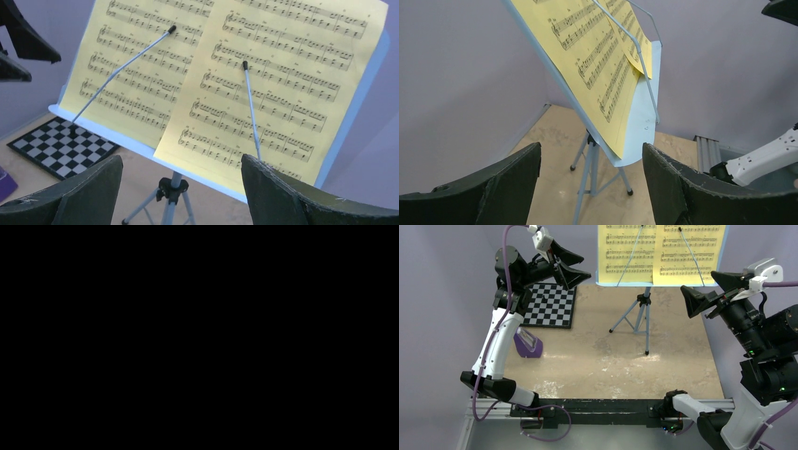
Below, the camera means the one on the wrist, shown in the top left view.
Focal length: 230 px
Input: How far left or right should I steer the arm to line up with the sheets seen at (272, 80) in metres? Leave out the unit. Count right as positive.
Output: 0.119
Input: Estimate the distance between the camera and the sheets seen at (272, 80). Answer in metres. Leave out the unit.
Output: 0.300
